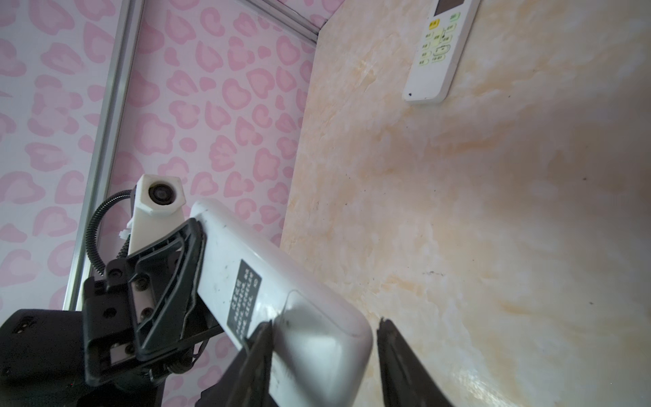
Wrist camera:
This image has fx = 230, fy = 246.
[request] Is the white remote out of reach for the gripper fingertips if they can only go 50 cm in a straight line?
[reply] Nope
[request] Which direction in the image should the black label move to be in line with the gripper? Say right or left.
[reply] Right
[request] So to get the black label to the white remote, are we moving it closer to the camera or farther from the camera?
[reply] Farther
